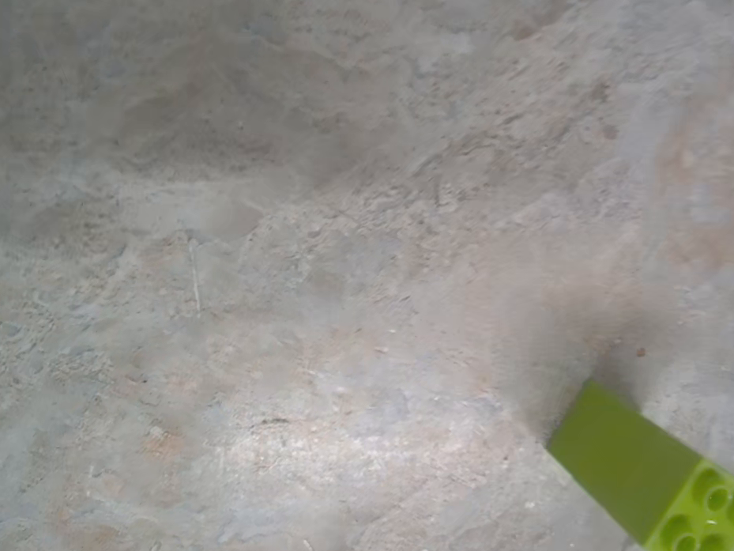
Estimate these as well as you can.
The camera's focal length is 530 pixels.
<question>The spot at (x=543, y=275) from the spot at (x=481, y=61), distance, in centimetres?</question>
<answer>roughly 7.1 centimetres</answer>
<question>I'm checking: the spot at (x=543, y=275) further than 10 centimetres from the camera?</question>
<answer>Yes</answer>
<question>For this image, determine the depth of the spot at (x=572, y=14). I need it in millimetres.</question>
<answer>171 millimetres from the camera.</answer>
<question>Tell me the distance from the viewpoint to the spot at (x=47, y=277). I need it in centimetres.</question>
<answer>About 15.6 centimetres from the camera.</answer>
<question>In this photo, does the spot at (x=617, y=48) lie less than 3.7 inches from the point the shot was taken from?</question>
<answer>No</answer>
